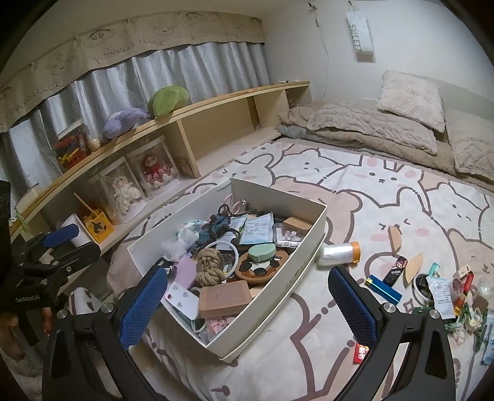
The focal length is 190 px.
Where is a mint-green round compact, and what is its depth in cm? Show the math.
Pixel: (262, 251)
Endpoints: (248, 255), (276, 250)
Size in pixels = sqrt((276 - 248)^2 + (255 - 250)^2) = 28 px
Actual size: about 4.8 cm
Distance = focal length * actual size / size in pixels = 190 * 4.8 / 28 = 32.6 cm
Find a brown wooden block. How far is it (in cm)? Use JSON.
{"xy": [223, 297], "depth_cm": 24.8}
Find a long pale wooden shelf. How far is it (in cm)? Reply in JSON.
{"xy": [215, 104], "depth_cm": 68.0}
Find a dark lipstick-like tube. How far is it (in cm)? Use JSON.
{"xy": [398, 268], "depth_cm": 28.2}
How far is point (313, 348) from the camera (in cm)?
23.0
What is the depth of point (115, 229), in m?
0.59
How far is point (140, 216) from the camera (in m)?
0.61
